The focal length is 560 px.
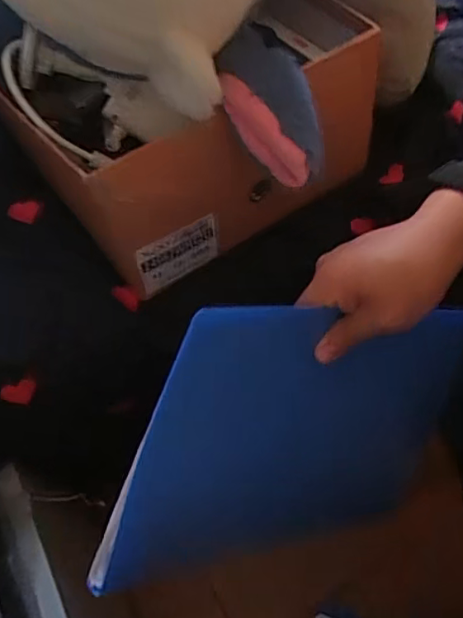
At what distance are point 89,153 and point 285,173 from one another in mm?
165

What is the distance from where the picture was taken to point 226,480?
41.4 centimetres

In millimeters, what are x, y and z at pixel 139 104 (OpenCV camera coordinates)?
(-77, -174, 487)

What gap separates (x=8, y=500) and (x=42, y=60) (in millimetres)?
405

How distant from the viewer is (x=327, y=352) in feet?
1.294

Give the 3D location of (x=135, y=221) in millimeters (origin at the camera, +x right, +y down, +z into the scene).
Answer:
(-80, -73, 479)

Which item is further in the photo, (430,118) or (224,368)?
(430,118)

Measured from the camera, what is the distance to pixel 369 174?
1.923ft

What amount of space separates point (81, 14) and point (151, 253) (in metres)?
0.192

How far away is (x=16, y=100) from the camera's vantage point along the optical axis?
46.0 cm

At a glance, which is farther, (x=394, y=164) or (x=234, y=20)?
(x=394, y=164)

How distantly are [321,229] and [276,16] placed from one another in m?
0.207

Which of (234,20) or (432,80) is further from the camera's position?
(432,80)

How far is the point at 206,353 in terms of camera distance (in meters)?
0.336

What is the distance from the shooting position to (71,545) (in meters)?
0.733

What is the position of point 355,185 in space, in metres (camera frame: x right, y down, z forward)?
(0.130, -0.129, 0.583)

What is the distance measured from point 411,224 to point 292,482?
23.0 cm

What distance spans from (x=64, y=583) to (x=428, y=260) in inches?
24.81

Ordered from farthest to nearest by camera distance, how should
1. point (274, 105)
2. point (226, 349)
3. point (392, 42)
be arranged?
point (392, 42) → point (274, 105) → point (226, 349)

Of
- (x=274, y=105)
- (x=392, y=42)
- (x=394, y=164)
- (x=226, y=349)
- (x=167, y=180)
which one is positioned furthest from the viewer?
(x=394, y=164)

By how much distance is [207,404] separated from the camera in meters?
0.367

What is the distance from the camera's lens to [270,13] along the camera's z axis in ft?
1.781

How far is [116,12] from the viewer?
361 millimetres
